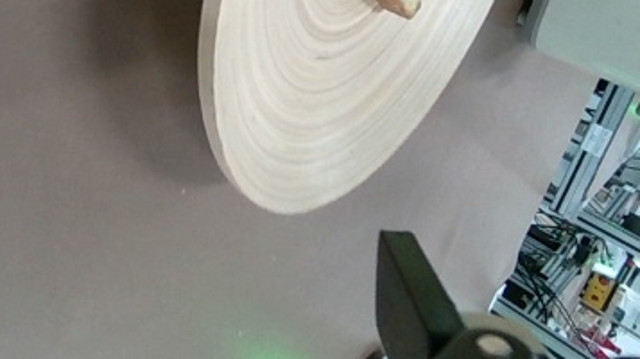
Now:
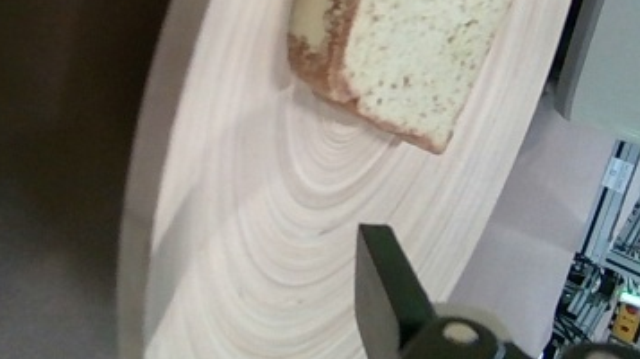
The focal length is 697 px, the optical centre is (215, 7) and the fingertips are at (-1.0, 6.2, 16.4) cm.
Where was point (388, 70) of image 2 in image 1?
out of view
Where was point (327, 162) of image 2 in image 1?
[326, 5]
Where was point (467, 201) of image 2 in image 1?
[429, 69]
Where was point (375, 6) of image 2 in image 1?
out of view
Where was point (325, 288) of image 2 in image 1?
[322, 97]
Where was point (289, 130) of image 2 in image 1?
out of view
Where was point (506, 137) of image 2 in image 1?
[465, 26]
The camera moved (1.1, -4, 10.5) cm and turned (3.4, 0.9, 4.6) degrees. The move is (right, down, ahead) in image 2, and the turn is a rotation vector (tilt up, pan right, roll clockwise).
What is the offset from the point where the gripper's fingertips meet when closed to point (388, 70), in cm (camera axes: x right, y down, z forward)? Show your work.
Match in image 1: out of view, so can't triangulate
Depth ≈ 21.7 cm
Right of the camera = (x − centre x) × depth ÷ focal length = (388 − 215) × 21.7 ÷ 697 = 5.4 cm
Down from the camera = (y − centre y) × depth ÷ focal length = (70 − 7) × 21.7 ÷ 697 = 2.0 cm
Offset = (right, down, depth) − fingertips = (5.4, 2.0, 21.7) − (-1.0, 6.2, 16.4) = (6.4, -4.2, 5.3) cm
Between the fingers? no
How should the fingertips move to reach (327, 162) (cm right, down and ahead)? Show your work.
Match in image 1: (326, 5)
Lens distortion: small
Corrected for the turn = (326, 5) rotated by (-3.4, -0.9, -4.6) degrees = (316, 38)
Parallax in y = 38 − 162 = -124 px
Pixels from centre = 38 − 7 = 31 px
Depth = (focal length × move down − pixels from centre × move ahead) ÷ parallax = (697 × (-4) − 31 × 10.5) ÷ (-124) = (-2788 − 325.5) ÷ (-124) = -3113.5 ÷ (-124) = 25.1 cm
Right of the camera = (x − centre x) × depth ÷ focal length = (327 − 215) × 25.1 ÷ 697 = 4.0 cm
Down from the camera = (y − centre y) × depth ÷ focal length = (162 − 7) × 25.1 ÷ 697 = 5.6 cm
Offset = (right, down, depth) − fingertips = (4.0, 5.6, 25.1) − (-1.0, 6.2, 16.4) = (5.0, -0.6, 8.7) cm
Between the fingers? no
